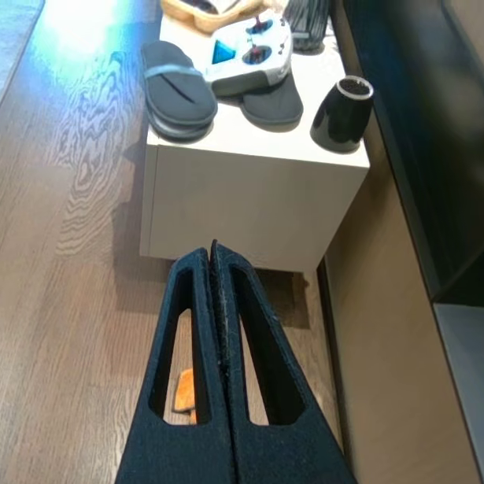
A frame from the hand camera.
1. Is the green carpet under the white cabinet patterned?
It's a brown wood-look floor, not green carpet.
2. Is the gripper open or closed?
The gripper is closed, with its two fingertips together.
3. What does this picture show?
A black gripper points toward a white cabinet on a wood-look floor, with a white controller, dark slipper-like items and a shiny black cup-like object on top.
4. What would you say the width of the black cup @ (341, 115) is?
Probably around 8.5 cm.
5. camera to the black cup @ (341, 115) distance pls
84.4 cm, roughly.
